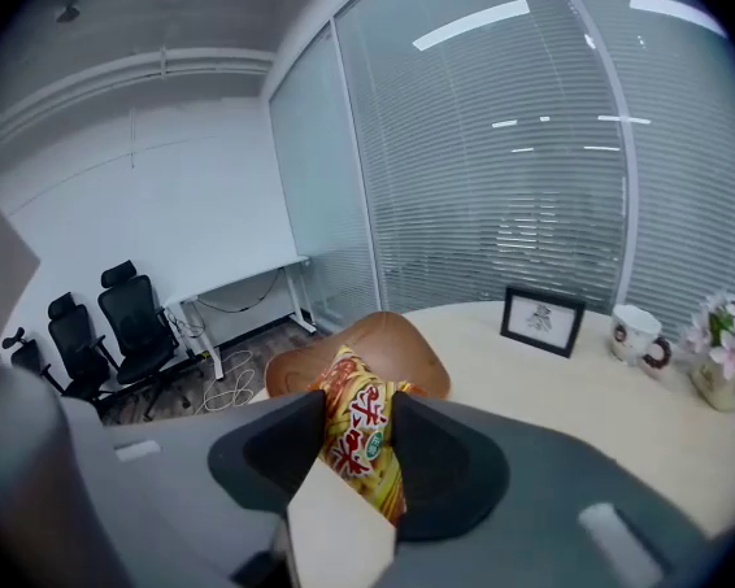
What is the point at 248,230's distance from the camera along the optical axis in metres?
1.602

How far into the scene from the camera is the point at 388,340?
1.108 ft

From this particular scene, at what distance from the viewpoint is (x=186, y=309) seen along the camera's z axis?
1.308m

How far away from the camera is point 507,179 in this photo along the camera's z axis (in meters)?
0.526

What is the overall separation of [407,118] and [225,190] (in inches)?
64.22

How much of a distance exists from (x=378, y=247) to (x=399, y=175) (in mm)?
393

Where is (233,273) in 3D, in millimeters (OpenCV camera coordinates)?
(-1229, -195, 1589)

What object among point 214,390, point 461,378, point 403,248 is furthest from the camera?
point 214,390

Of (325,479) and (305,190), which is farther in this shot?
(305,190)

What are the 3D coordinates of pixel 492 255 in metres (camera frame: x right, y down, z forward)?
(0.468, -0.148, 0.658)

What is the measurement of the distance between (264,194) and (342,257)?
3.547 feet

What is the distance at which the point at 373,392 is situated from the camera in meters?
0.099

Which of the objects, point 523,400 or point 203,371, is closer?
point 523,400

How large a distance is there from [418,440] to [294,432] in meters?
0.054

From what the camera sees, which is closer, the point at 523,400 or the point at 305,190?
the point at 523,400

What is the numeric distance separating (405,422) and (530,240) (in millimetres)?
742

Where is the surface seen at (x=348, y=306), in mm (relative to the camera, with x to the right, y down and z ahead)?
(-146, 101, 1509)

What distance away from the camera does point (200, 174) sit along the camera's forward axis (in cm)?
126.3

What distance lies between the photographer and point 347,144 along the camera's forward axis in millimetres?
945

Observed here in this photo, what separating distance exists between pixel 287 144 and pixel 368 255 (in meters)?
1.252

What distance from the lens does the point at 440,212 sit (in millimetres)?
753

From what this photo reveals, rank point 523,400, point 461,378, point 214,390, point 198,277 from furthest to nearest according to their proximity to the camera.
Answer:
point 198,277
point 214,390
point 461,378
point 523,400

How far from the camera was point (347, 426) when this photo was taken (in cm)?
9.1
